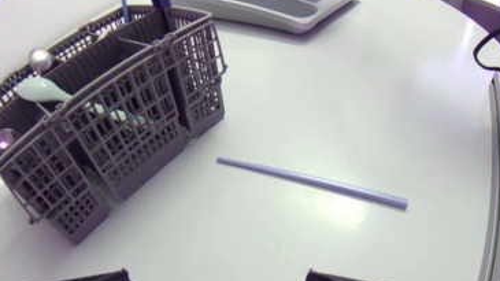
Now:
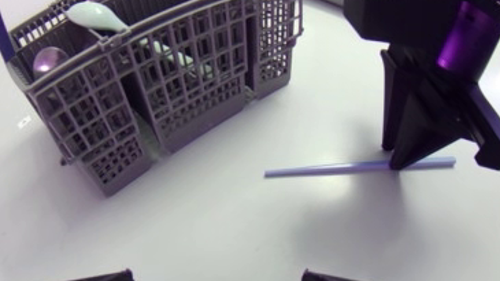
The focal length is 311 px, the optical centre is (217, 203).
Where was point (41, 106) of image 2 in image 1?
[5, 178]
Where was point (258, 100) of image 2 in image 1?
[197, 138]
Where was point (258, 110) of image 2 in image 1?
[199, 147]
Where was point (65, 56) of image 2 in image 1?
[17, 135]
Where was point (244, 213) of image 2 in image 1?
[192, 243]
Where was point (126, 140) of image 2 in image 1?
[82, 195]
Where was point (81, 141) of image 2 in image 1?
[43, 202]
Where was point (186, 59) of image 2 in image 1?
[121, 117]
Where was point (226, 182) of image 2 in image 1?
[174, 218]
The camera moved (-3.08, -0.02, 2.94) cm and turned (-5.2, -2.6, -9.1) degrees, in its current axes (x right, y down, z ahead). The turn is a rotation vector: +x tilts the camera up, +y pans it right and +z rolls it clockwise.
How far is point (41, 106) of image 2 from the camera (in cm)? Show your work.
Same point in image 1: (5, 178)
Lens distortion: too large to triangulate
Depth ≈ 14.8 cm
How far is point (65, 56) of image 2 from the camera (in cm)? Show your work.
Same point in image 1: (17, 135)
Lens distortion: too large to triangulate
Depth ≈ 14.4 cm
